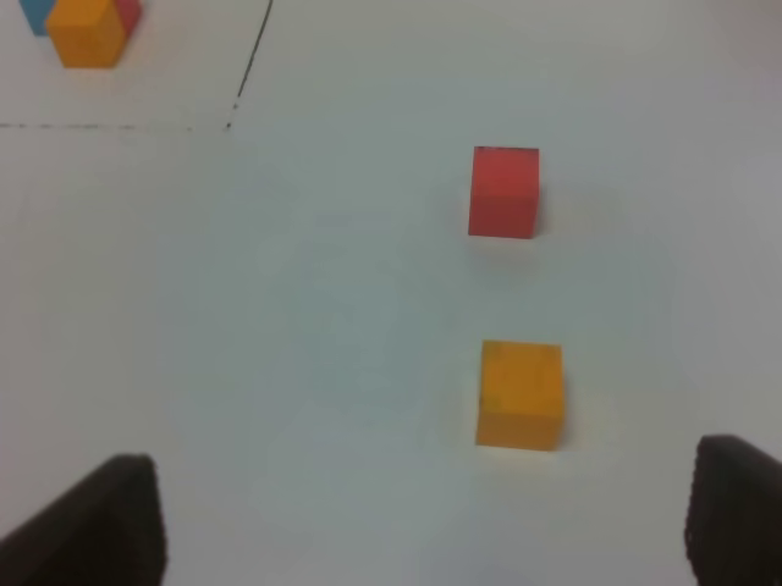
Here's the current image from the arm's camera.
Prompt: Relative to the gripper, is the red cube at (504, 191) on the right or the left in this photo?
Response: Right.

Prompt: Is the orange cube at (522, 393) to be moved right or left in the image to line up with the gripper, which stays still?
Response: Left.

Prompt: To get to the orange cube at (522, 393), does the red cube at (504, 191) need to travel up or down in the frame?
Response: Down.

